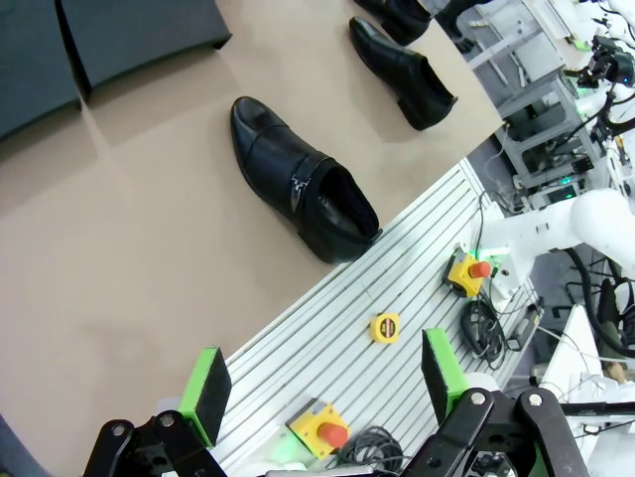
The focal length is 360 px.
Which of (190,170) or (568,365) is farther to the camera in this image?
(568,365)

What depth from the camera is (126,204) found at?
0.398 m

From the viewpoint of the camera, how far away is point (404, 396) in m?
0.706

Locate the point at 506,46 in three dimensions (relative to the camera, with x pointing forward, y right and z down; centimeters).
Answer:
(183.4, 117.8, -125.3)

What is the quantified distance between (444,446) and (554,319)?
2945mm

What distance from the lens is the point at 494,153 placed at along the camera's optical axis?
245.0cm

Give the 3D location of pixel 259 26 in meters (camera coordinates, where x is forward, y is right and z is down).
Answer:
(0.548, -0.107, -0.381)

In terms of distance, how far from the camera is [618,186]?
5.870ft

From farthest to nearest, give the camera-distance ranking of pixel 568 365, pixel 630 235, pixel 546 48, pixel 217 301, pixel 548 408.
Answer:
pixel 546 48, pixel 568 365, pixel 630 235, pixel 217 301, pixel 548 408

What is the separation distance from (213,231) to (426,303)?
519mm

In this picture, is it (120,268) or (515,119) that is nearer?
(120,268)

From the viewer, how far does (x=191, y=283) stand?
421mm

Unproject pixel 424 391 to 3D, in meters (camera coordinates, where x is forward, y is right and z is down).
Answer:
(0.732, 0.229, 0.324)

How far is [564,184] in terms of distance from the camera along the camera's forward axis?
7.389ft

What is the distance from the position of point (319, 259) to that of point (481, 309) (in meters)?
0.531

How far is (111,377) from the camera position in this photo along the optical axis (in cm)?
34.9

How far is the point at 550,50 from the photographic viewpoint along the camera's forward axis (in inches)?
107.74

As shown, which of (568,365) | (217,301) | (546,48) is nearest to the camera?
(217,301)

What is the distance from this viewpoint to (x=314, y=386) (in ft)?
2.016

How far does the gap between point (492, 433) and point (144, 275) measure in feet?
1.319

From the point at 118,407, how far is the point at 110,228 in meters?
0.214

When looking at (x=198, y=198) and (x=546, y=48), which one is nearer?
(x=198, y=198)

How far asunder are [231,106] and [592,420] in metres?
1.034
